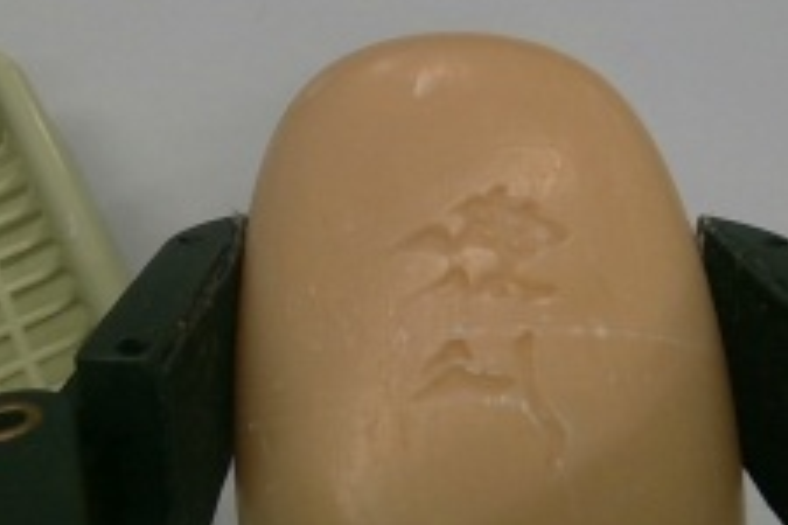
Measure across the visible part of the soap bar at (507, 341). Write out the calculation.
Physical size: about 5.4 cm
Edge pixels: (239, 341), (719, 341)
Size in pixels = 719 - 239 = 480 px
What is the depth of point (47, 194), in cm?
17.4
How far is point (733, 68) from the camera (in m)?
0.242
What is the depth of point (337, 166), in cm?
8.8
